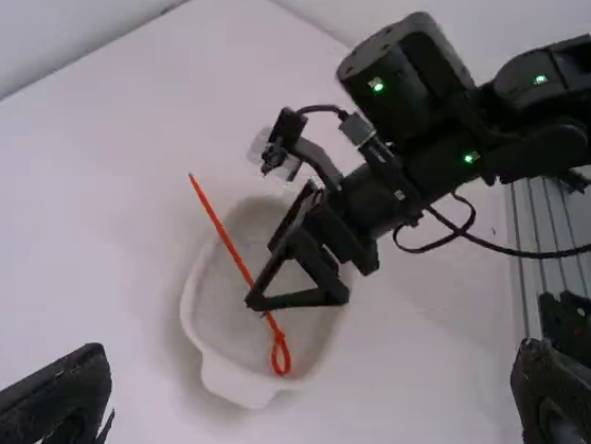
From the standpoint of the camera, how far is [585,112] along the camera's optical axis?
0.235 metres

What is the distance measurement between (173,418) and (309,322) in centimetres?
15.4

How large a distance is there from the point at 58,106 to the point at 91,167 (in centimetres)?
9.7

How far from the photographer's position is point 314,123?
63.8cm

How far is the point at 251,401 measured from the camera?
1.043 ft

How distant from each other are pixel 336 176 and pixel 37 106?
356 millimetres

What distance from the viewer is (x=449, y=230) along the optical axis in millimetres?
611

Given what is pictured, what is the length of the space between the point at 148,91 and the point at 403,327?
433 mm

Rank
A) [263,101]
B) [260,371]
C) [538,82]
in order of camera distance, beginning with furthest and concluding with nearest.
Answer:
1. [263,101]
2. [260,371]
3. [538,82]

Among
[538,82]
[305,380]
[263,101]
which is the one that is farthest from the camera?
[263,101]

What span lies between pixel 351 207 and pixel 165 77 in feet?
1.281

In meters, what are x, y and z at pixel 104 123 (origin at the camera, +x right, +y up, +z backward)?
(-0.220, 0.113, -0.478)

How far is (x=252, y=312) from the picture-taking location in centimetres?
40.4

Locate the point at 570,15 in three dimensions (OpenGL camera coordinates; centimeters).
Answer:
(48.4, 36.4, -69.7)

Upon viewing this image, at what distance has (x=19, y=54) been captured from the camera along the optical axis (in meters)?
0.455

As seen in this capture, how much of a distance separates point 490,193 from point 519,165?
514 mm

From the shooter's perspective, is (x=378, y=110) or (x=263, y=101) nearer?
(x=378, y=110)

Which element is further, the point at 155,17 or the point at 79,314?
the point at 155,17

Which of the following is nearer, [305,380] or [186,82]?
[305,380]

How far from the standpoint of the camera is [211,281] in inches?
15.93

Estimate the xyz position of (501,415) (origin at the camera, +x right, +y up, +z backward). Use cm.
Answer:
(22.7, -21.4, -44.8)

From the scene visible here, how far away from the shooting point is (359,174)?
0.311 m

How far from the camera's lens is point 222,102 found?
1.926ft
